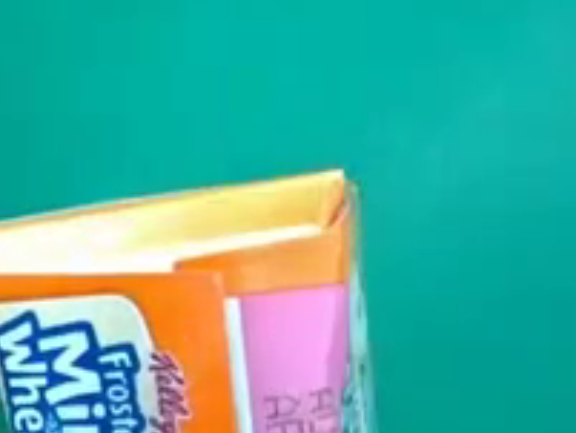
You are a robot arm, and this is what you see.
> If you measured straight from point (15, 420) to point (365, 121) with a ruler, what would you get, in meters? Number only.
0.246
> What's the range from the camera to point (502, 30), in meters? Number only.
0.350
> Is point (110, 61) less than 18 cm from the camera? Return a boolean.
False
